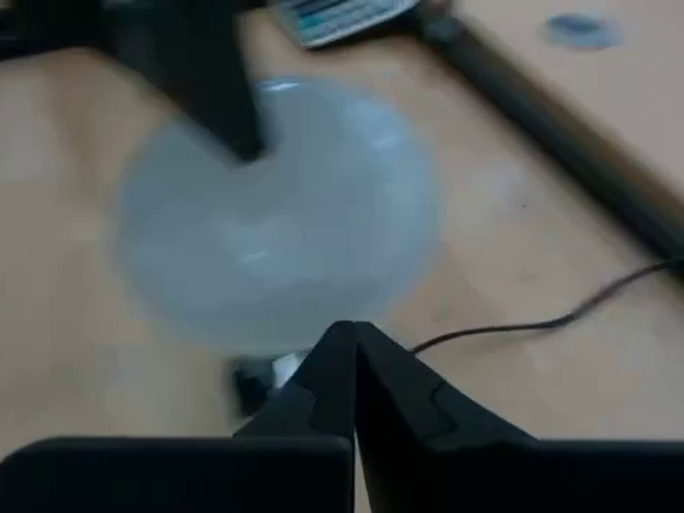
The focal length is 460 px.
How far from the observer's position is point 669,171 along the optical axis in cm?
39.0

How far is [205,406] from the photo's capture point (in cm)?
25.6

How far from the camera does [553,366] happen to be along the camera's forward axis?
28.5 centimetres

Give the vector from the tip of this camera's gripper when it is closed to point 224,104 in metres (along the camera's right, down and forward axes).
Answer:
(-0.038, -0.066, 0.033)

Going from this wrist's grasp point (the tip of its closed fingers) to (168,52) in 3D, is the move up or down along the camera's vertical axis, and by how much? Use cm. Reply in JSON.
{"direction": "up", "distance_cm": 8.3}

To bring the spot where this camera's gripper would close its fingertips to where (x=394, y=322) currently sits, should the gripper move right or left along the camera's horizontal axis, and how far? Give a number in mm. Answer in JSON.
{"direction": "right", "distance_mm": 30}

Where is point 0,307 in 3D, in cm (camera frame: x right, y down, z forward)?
(-22.1, 3.3, 28.2)

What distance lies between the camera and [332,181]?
13.0 cm

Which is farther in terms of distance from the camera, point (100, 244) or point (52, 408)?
point (100, 244)

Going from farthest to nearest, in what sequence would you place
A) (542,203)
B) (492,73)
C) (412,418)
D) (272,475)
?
(492,73), (542,203), (412,418), (272,475)

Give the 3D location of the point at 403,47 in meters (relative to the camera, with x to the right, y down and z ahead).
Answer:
(0.063, -0.217, 0.490)

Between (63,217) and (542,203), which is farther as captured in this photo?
(542,203)

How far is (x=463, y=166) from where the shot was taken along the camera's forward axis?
38.7cm

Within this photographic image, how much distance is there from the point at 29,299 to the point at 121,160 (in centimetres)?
13.7

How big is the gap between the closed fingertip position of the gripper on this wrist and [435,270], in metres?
0.223

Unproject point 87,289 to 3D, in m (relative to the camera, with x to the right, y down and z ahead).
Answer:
(-0.168, 0.022, 0.294)

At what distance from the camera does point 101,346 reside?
0.892 feet

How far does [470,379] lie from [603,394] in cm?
7.5

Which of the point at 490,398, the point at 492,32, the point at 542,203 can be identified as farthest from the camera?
the point at 492,32

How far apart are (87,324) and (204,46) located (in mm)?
212

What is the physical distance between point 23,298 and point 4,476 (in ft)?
1.022

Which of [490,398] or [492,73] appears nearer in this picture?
[490,398]

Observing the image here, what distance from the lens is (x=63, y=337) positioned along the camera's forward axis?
274 millimetres

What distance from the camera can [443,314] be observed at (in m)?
0.303

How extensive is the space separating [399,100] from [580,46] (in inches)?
8.69

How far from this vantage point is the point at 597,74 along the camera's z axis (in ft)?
1.553

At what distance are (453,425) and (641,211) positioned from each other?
351mm
